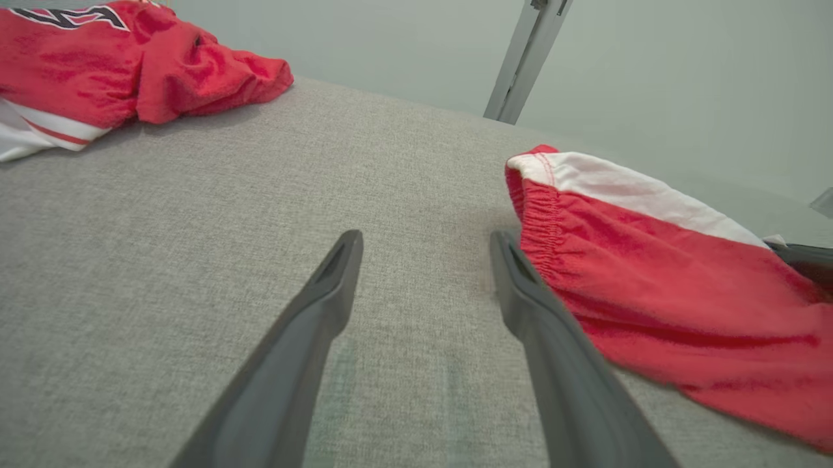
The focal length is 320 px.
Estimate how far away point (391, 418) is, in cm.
12.4
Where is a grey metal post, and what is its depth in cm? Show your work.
Position in the image: (527, 58)
Opposite edges: (507, 49), (542, 65)
Size in pixels = √((542 - 507)² + (65 - 49)²) = 38 px
Physical size ≈ 7.7 cm
Depth = focal length × physical size / size in pixels = 320 × 7.7 / 38 = 64.8 cm
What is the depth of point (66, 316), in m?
0.121
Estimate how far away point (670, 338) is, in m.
0.157
